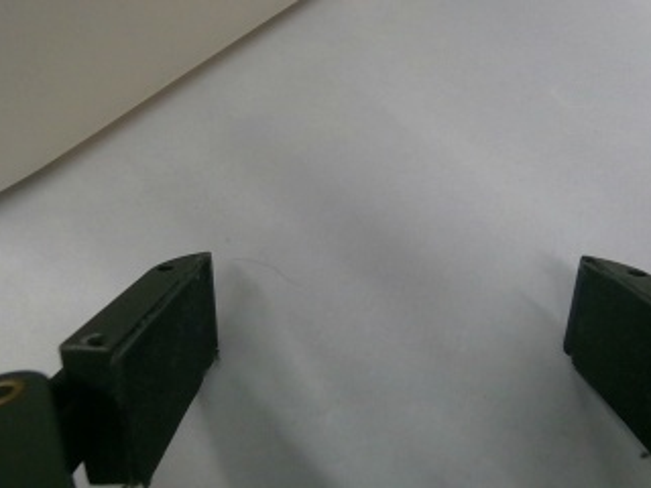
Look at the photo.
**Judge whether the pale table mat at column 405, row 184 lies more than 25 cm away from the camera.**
no

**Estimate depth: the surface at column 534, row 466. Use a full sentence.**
The surface at column 534, row 466 is at a depth of 9.2 cm.

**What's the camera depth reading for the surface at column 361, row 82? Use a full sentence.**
The distance between the camera and the surface at column 361, row 82 comes out to 14.5 cm.

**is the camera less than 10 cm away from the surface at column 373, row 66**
no

